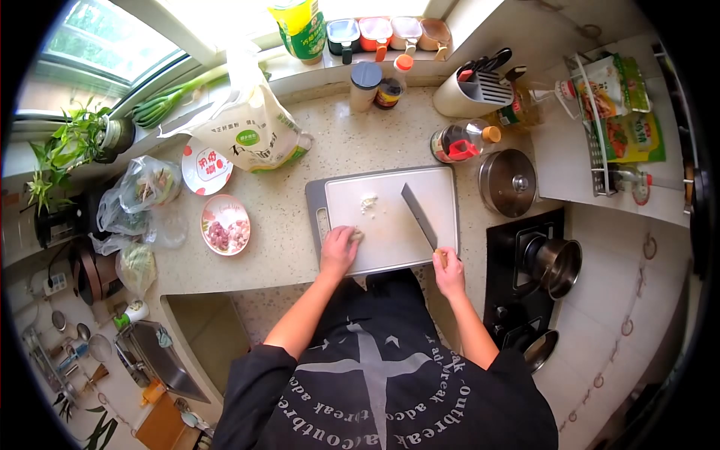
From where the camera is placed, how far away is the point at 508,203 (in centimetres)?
64.6

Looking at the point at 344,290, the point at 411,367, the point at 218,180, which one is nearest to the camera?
the point at 411,367

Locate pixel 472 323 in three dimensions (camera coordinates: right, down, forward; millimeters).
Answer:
(268, 232, 435)

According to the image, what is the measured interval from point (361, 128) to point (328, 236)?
1.023 feet

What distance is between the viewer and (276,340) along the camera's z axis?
14.79 inches

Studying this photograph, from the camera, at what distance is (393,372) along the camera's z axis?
28.6 cm

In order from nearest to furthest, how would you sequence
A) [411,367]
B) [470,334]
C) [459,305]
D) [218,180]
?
[411,367] < [470,334] < [459,305] < [218,180]

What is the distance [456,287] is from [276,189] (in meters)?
0.54

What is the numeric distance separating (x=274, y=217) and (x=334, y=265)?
23.9cm

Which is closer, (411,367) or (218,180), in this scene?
(411,367)

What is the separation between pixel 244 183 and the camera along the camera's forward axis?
62.7 cm

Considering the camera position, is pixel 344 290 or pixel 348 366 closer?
pixel 348 366

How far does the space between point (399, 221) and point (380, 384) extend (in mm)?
455

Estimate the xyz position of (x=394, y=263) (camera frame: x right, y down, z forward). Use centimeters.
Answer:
(11.8, 12.6, 65.5)

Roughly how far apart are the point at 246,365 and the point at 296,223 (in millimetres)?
412

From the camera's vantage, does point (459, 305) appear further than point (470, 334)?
Yes

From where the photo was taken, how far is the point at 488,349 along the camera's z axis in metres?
0.38

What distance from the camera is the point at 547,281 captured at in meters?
0.52

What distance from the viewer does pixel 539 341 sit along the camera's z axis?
2.145ft

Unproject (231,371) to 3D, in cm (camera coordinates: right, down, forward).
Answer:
(-21.6, 26.9, 30.3)

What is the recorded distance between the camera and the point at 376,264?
0.66 metres

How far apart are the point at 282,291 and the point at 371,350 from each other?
4.226 feet

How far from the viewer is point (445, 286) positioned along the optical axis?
19.98 inches
